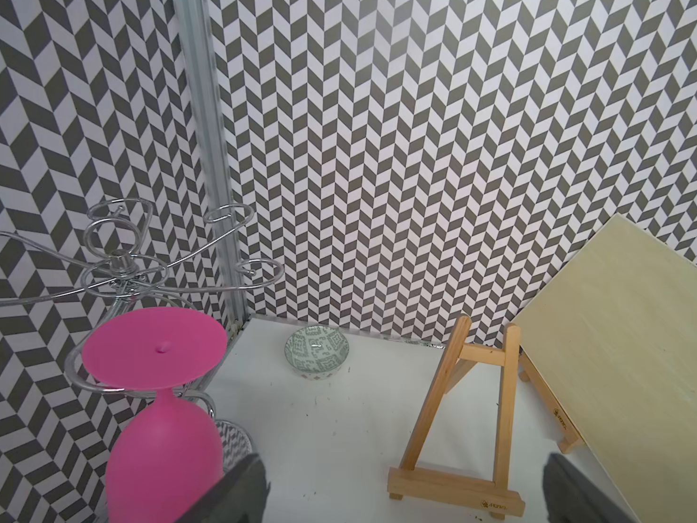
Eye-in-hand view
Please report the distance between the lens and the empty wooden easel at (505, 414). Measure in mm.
414
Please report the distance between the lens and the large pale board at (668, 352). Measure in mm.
418
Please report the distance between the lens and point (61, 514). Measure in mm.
399
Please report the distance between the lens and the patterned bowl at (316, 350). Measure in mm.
658
